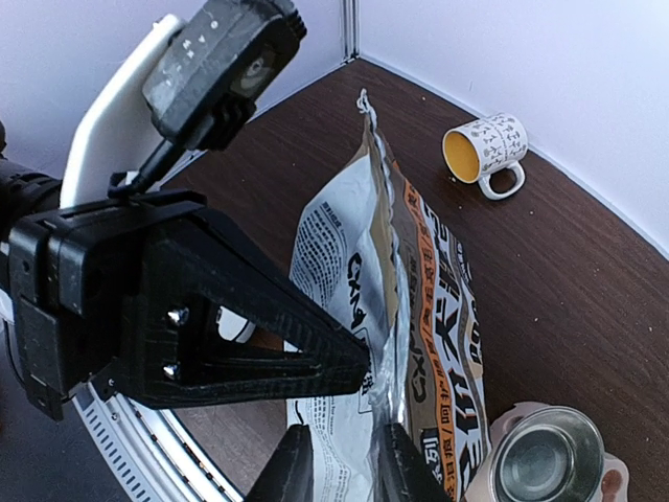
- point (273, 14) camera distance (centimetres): 8
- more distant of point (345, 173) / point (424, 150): point (424, 150)
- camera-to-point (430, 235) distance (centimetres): 22
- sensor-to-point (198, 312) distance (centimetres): 11
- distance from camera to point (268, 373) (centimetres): 11
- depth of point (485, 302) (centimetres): 44
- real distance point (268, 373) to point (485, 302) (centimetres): 39
